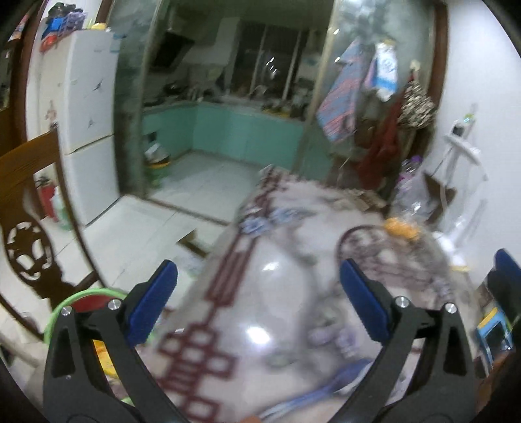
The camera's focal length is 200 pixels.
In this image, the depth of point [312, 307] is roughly 0.3 m.
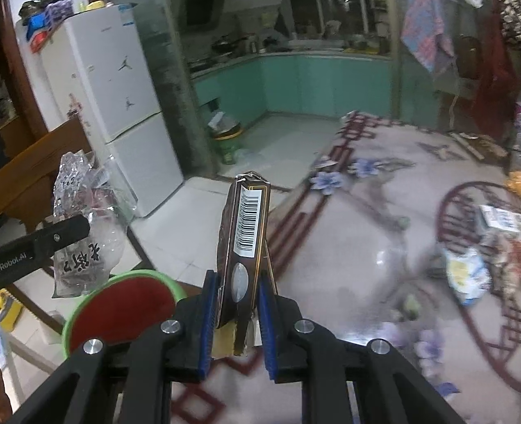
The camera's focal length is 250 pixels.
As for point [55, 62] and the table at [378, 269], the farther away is point [55, 62].
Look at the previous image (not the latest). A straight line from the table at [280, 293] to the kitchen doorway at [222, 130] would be 2.6 m long.
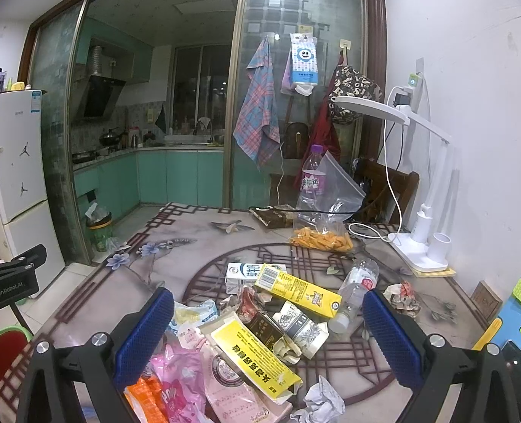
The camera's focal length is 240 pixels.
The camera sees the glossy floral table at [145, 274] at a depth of 0.4 m.
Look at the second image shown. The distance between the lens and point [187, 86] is 1.5 m.
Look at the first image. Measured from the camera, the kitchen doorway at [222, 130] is 2.6 m away.
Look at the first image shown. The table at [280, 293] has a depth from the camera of 0.3 m.
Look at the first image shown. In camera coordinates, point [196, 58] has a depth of 2.5 m.
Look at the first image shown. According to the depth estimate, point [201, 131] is 2.6 m from the camera.
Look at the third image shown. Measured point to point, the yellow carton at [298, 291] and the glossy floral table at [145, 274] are 0.3 m apart.
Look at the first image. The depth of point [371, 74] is 0.8 m.
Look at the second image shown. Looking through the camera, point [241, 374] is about 0.2 m away.
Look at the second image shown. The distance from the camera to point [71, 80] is 1.0 m.
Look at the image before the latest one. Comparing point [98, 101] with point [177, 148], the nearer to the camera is point [98, 101].
